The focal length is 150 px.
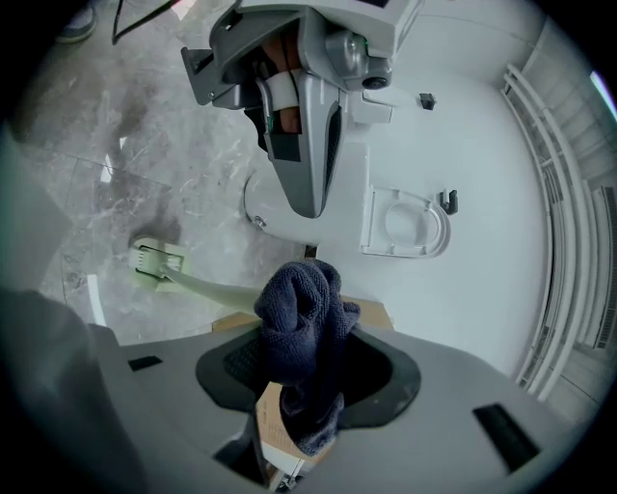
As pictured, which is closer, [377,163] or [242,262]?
[242,262]

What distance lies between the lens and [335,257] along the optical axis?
42.98 inches

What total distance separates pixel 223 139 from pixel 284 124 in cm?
49.7

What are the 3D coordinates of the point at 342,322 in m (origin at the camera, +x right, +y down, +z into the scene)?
(0.021, 0.047, 0.085)

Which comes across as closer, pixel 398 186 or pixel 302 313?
pixel 302 313

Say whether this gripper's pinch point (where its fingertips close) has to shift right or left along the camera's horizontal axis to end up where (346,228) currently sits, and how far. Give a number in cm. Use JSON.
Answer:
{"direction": "right", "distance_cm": 10.9}

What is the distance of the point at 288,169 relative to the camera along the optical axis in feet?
0.292

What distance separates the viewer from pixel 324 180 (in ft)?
0.347

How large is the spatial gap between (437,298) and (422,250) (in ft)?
1.613

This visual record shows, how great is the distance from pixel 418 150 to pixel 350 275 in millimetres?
1171

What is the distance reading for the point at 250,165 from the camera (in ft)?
1.684

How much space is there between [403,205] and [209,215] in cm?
88.5

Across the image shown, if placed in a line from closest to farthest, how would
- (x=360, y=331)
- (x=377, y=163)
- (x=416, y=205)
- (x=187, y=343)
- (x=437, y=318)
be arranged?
(x=187, y=343) < (x=360, y=331) < (x=416, y=205) < (x=437, y=318) < (x=377, y=163)

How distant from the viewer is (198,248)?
0.375 metres

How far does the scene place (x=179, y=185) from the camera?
0.293 metres

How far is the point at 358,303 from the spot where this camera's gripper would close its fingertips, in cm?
88.4

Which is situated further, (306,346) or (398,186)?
(398,186)

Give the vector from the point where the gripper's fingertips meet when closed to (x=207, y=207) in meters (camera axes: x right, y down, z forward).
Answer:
(-0.302, -0.175, 0.281)

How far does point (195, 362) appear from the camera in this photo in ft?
0.132

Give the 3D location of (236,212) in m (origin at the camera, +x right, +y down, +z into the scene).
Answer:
(-0.265, -0.129, 0.497)

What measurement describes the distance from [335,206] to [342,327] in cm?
32.3

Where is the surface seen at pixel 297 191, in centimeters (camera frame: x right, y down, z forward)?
(-0.9, -4.2, 10.5)

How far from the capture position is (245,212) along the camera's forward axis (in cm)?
53.8

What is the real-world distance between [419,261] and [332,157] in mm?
1095

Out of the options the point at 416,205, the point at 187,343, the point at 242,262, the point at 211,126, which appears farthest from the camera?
the point at 416,205

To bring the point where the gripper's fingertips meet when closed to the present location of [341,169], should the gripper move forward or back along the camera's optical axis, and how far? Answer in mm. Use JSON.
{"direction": "forward", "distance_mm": 215}

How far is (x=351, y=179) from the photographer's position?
1.021 ft
